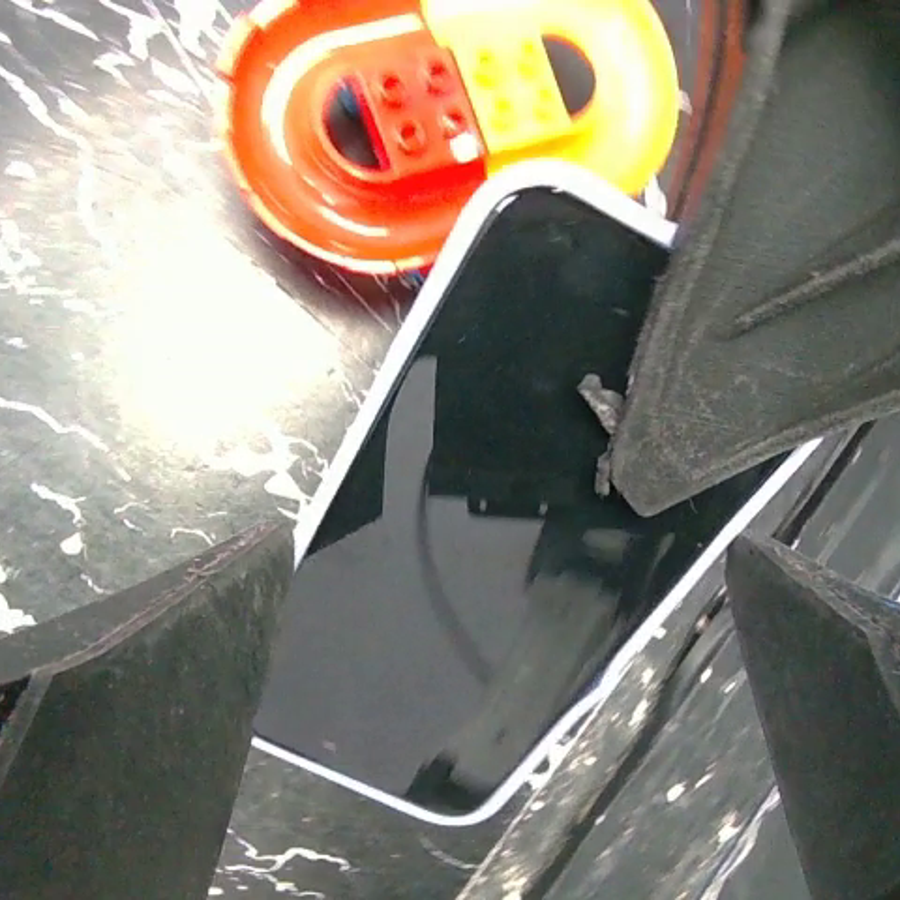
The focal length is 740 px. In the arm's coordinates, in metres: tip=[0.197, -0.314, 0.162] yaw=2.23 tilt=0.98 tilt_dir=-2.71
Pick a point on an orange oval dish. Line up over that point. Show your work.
Orange oval dish: at (280, 179)
Going straight down, the gripper lands at: (509, 545)
Offset right in the image ≈ -0.046 m
Offset up in the image ≈ 0.108 m
Image right, in the arm's axes = (cos(yaw), sin(yaw)) = (cos(2.23), sin(2.23)) = (-0.612, 0.790)
Image up, in the arm's axes = (-sin(yaw), cos(yaw)) = (-0.790, -0.612)
Move = offset right * image right + offset up * image up = -0.046 * (-0.612, 0.790) + 0.108 * (-0.790, -0.612) = (-0.057, -0.102) m
New position = tip + move = (0.197, -0.314) + (-0.057, -0.102) = (0.140, -0.416) m
Distance to move = sqrt((-0.057)^2 + (-0.102)^2) = 0.117 m
Lined up already (within 0.02 m)? 0.117 >= 0.02, so no
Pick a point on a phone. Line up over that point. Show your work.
Phone: at (467, 535)
Going straight down, the gripper lands at: (509, 545)
Offset right in the image ≈ -0.010 m
Offset up in the image ≈ 0.002 m
Image right, in the arm's axes = (cos(yaw), sin(yaw)) = (cos(2.23), sin(2.23)) = (-0.612, 0.790)
Image up, in the arm's axes = (-sin(yaw), cos(yaw)) = (-0.790, -0.612)
Move = offset right * image right + offset up * image up = -0.010 * (-0.612, 0.790) + 0.002 * (-0.790, -0.612) = (0.005, -0.009) m
New position = tip + move = (0.197, -0.314) + (0.005, -0.009) = (0.202, -0.323) m
Distance to move = sqrt(0.005^2 + (-0.009)^2) = 0.010 m
Lined up already (within 0.02 m)? 0.010 < 0.02, so yes
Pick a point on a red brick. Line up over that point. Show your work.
Red brick: at (411, 117)
Going straight down, the gripper lands at: (509, 545)
Offset right in the image ≈ -0.007 m
Offset up in the image ≈ 0.132 m
Image right, in the arm's axes = (cos(yaw), sin(yaw)) = (cos(2.23), sin(2.23)) = (-0.612, 0.790)
Image up, in the arm's axes = (-sin(yaw), cos(yaw)) = (-0.790, -0.612)
Move = offset right * image right + offset up * image up = -0.007 * (-0.612, 0.790) + 0.132 * (-0.790, -0.612) = (-0.100, -0.086) m
New position = tip + move = (0.197, -0.314) + (-0.100, -0.086) = (0.097, -0.400) m
Distance to move = sqrt((-0.100)^2 + (-0.086)^2) = 0.132 m
Lined up already (within 0.02 m)? 0.132 >= 0.02, so no
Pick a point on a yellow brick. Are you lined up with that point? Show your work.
Yellow brick: at (510, 79)
Going straight down, the gripper lands at: (509, 545)
Offset right in the image ≈ 0.026 m
Offset up in the image ≈ 0.149 m
Image right, in the arm's axes = (cos(yaw), sin(yaw)) = (cos(2.23), sin(2.23)) = (-0.612, 0.790)
Image up, in the arm's axes = (-sin(yaw), cos(yaw)) = (-0.790, -0.612)
Move = offset right * image right + offset up * image up = 0.026 * (-0.612, 0.790) + 0.149 * (-0.790, -0.612) = (-0.134, -0.071) m
New position = tip + move = (0.197, -0.314) + (-0.134, -0.071) = (0.063, -0.385) m
Distance to move = sqrt((-0.134)^2 + (-0.071)^2) = 0.152 m
Lined up (within 0.02 m)? 0.152 >= 0.02, so no
